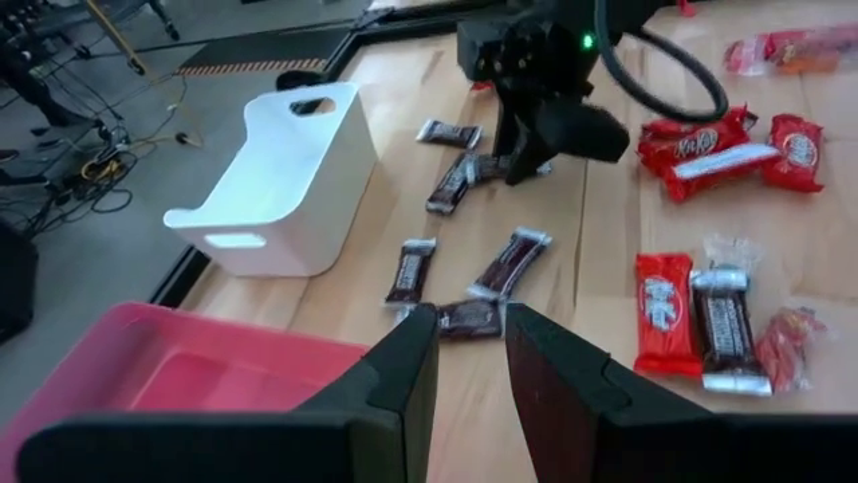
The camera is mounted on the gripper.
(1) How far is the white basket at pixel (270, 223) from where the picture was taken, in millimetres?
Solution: Depth: 329 millimetres.
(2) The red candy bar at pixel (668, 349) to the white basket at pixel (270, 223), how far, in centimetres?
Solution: Estimated: 29 centimetres.
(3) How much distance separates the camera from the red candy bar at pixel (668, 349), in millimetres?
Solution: It's 262 millimetres away.
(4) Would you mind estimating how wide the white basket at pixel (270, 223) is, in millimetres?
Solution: 207 millimetres, roughly.
